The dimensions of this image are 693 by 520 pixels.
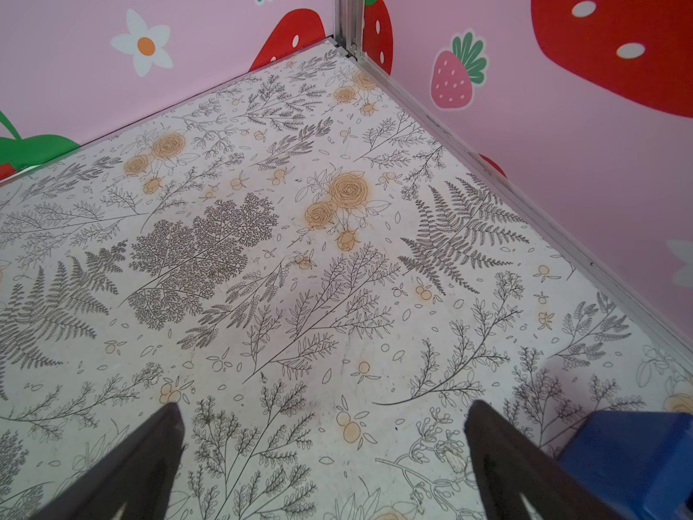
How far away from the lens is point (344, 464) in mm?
206

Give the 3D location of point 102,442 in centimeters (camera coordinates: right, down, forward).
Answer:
(-18.0, 12.5, 20.5)

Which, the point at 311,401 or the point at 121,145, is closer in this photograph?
the point at 311,401

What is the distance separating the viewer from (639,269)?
0.285 metres

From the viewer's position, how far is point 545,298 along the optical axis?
25.8cm

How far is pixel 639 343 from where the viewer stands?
244 millimetres

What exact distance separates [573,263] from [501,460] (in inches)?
9.89

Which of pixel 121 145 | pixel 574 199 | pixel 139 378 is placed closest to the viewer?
pixel 139 378

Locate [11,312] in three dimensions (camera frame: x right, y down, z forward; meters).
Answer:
(-0.303, 0.044, 0.242)

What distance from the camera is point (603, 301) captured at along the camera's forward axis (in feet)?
0.843

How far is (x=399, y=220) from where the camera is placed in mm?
287

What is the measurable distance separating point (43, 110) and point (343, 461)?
0.460 metres

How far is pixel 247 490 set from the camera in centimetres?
19.7

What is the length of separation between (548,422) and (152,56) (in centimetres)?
51.8

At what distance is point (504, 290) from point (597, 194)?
0.412ft

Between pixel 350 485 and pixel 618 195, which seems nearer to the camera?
pixel 350 485

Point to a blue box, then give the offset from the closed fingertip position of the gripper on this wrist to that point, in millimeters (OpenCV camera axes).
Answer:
(657, 459), offset (159, 43, 62)

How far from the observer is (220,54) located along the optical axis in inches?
14.74
